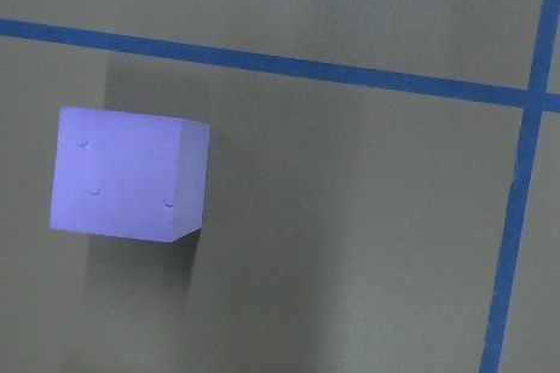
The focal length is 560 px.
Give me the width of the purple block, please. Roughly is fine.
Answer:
Maybe 8 centimetres.
